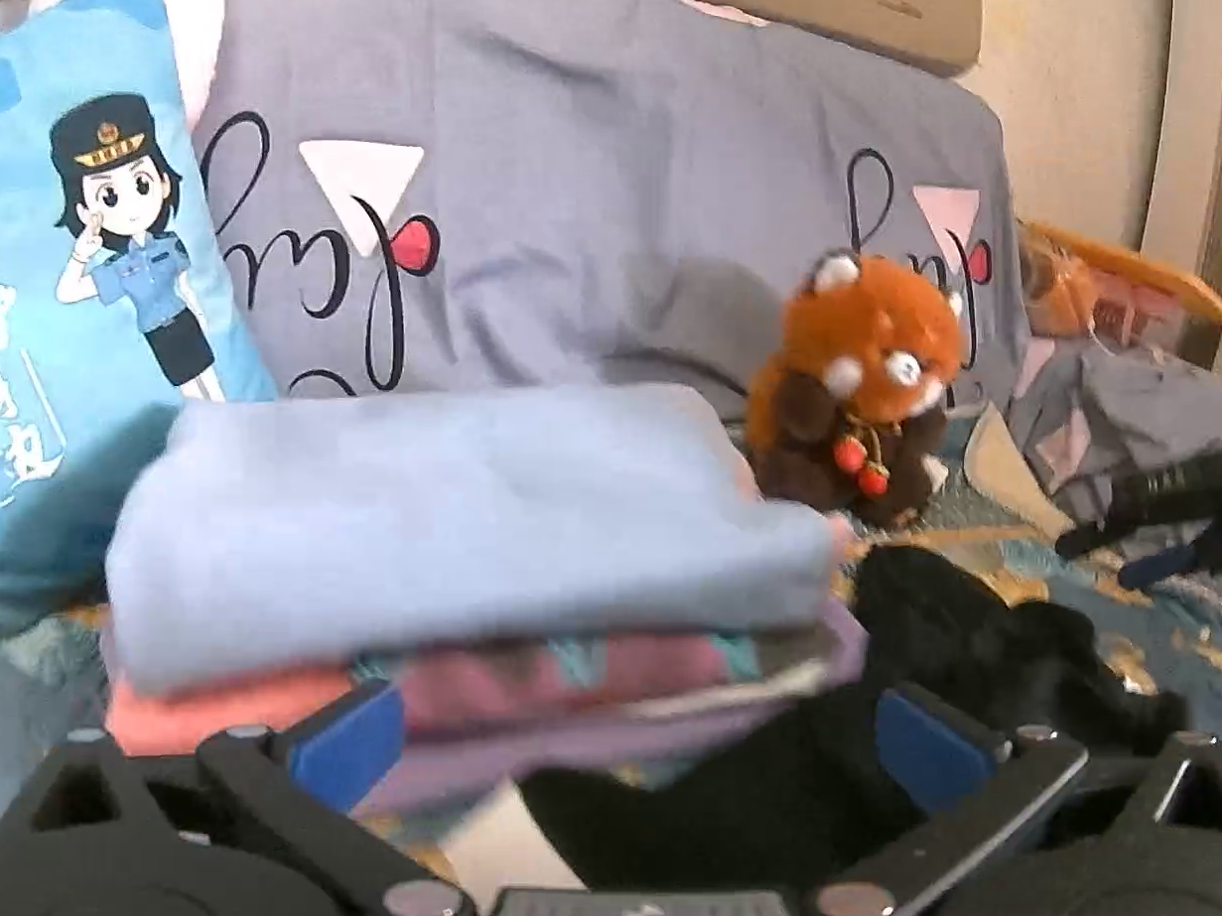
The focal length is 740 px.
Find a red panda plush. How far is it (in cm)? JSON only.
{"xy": [845, 410], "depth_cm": 55.4}
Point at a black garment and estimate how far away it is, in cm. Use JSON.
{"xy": [783, 809], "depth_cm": 26.0}
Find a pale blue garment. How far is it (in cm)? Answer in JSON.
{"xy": [304, 531], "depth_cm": 25.4}
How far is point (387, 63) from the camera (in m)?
0.500
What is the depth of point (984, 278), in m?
0.744
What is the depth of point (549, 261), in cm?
58.2
